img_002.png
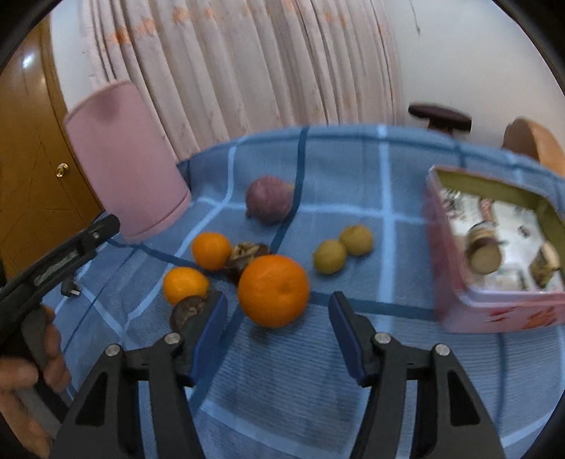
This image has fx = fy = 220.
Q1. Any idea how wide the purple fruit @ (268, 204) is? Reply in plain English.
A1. Best guess: 4.8 cm.

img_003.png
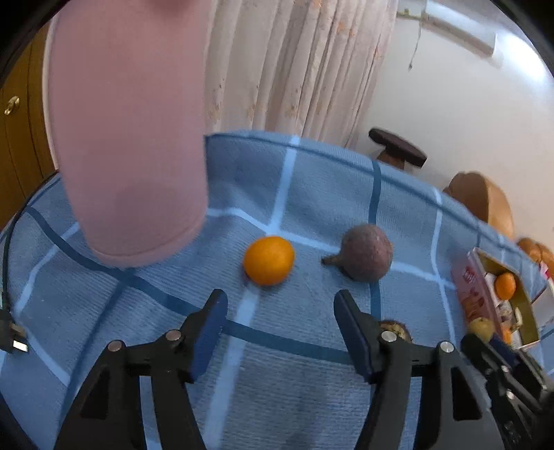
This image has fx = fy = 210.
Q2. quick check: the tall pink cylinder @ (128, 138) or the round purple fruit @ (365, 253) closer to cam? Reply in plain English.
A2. The tall pink cylinder, by the look of it.

